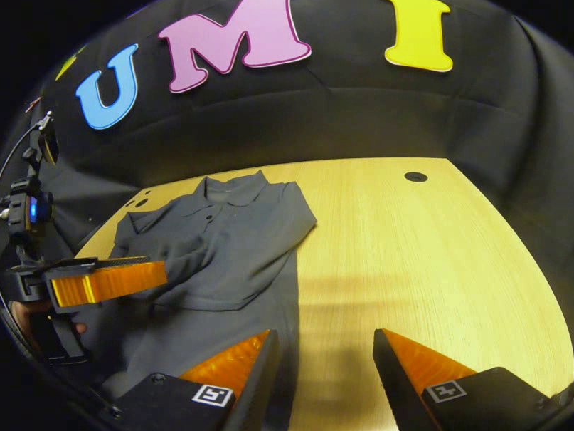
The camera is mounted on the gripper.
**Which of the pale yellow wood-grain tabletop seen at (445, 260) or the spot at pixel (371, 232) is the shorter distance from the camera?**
the pale yellow wood-grain tabletop seen at (445, 260)

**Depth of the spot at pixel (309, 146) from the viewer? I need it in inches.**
approx. 22.9 inches

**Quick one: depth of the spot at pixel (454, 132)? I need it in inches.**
approx. 17.6 inches

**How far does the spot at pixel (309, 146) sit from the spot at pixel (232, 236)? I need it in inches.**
approx. 14.5 inches

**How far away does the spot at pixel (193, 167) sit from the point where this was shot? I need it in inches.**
approx. 26.8 inches

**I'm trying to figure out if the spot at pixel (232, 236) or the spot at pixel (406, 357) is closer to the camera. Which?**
the spot at pixel (406, 357)

